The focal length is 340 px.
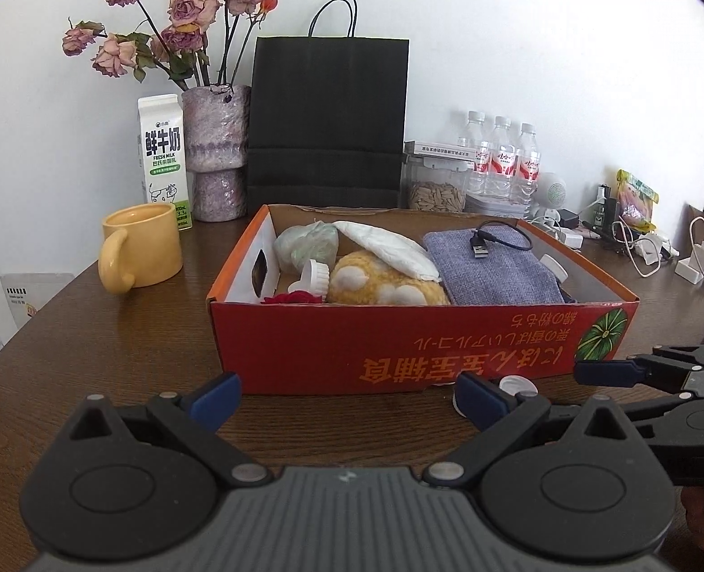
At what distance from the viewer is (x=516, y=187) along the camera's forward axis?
0.617m

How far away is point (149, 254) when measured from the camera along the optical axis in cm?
31.7

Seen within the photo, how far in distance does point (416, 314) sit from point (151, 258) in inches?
11.51

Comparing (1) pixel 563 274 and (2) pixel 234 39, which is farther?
(2) pixel 234 39

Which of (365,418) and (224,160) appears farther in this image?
(224,160)

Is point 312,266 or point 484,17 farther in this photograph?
point 484,17

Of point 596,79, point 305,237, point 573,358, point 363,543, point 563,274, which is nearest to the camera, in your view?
point 363,543

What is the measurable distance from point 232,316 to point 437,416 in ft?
0.452

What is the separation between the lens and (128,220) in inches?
13.59

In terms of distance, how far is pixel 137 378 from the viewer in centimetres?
20.4

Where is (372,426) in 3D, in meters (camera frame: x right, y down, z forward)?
(0.012, 0.084, 0.189)

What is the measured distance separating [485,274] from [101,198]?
31.13 inches

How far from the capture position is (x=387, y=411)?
201 mm

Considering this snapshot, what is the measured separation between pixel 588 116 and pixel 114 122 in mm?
1086

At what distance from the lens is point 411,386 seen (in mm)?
211

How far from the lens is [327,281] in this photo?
0.273 metres

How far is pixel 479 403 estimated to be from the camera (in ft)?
0.360

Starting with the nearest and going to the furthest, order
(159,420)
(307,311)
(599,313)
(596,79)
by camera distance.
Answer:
1. (159,420)
2. (307,311)
3. (599,313)
4. (596,79)

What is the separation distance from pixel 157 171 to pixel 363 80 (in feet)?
1.161

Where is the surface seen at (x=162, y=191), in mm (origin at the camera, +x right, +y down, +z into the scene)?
(-300, -150, 458)

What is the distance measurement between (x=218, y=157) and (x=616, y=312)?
559mm

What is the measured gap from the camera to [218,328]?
17.6 centimetres

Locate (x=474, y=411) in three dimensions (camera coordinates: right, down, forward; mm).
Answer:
(45, 46, 113)
